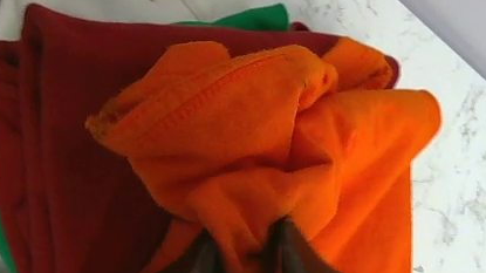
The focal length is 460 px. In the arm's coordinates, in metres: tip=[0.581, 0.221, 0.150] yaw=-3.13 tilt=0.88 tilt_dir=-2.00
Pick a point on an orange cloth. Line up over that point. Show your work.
Orange cloth: pixel (246, 141)
Where the gripper would land: (246, 217)
Error right in the picture: about -0.009 m
Error up in the picture: about 0.027 m
Picture right, in the arm's axes = (cos(yaw), sin(yaw)) = (cos(-3.13), sin(-3.13)) = (-1.000, -0.012)
Picture up, in the arm's axes = (-sin(yaw), cos(yaw)) = (0.012, -1.000)
Move = error right * picture right + error up * picture up = -0.009 * (-1.000, -0.012) + 0.027 * (0.012, -1.000) = (0.009, -0.027) m
Goal = tip + move = (0.581, 0.221) + (0.009, -0.027) = (0.590, 0.194) m
Distance to move = sqrt(0.009^2 + (-0.027)^2) = 0.028 m
Lined up to begin with (within 0.02 m)? 0.028 >= 0.02, so no
